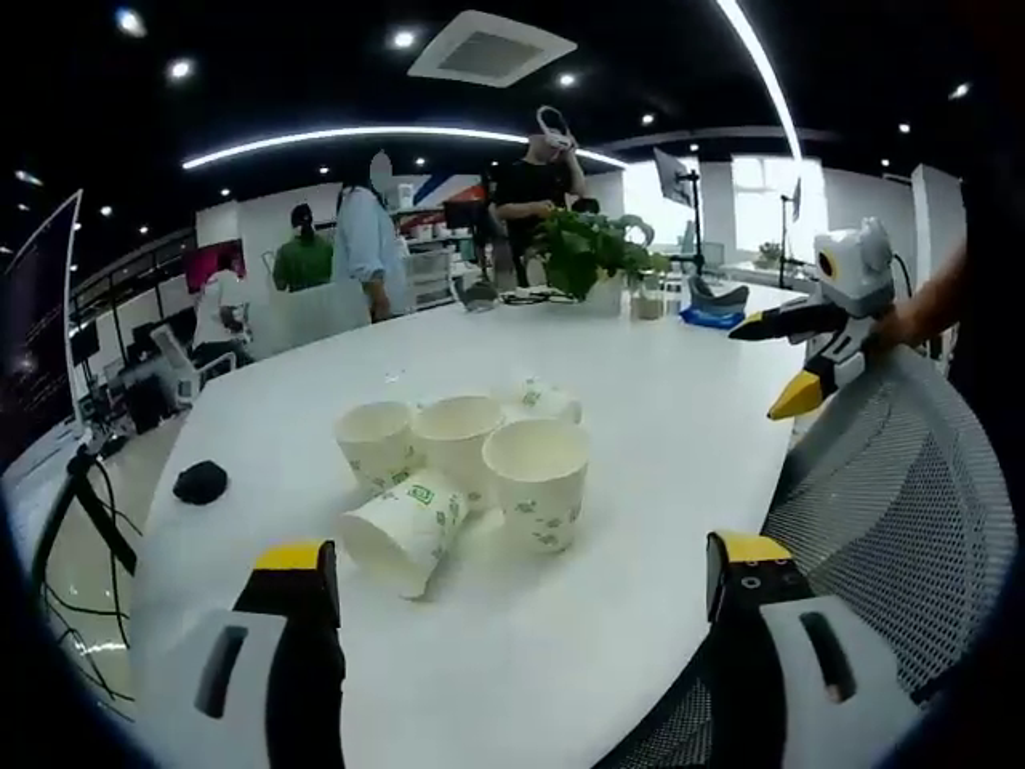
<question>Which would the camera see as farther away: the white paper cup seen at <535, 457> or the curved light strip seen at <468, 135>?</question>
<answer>The curved light strip</answer>
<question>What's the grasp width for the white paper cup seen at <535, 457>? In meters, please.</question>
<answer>0.05m</answer>
